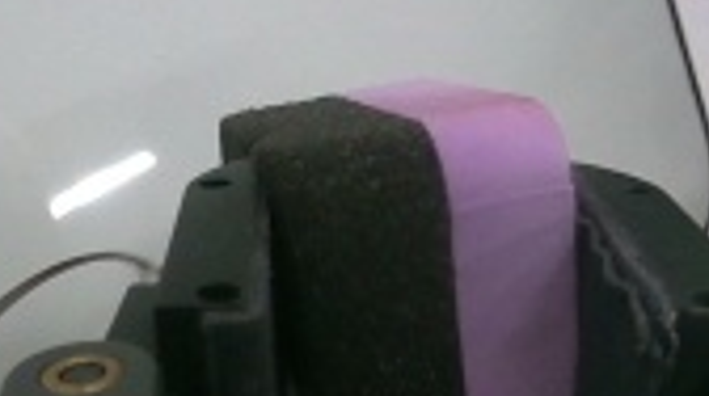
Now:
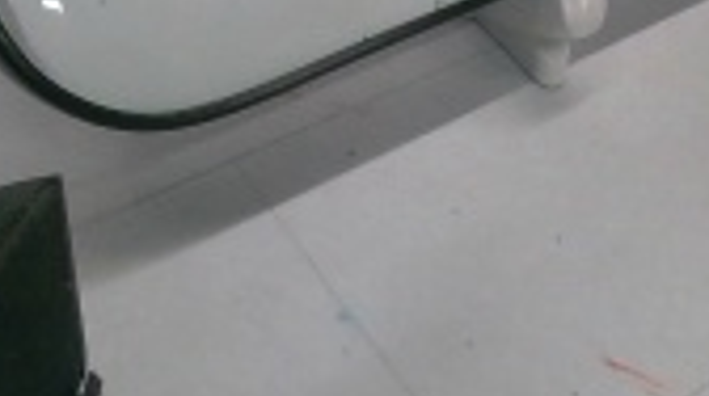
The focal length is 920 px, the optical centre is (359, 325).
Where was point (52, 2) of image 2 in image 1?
out of view
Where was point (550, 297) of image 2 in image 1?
out of view
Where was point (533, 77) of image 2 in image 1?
out of view
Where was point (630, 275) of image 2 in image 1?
out of view
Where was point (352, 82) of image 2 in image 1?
out of view
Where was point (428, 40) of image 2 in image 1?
out of view
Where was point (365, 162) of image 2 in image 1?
out of view
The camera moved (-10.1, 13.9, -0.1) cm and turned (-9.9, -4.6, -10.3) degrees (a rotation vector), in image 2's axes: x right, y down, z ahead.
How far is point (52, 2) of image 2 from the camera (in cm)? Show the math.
In image 1: out of view, so can't triangulate
Estimated depth ≈ 14.3 cm
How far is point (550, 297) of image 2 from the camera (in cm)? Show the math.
In image 1: out of view, so can't triangulate
Estimated depth ≈ 18.5 cm
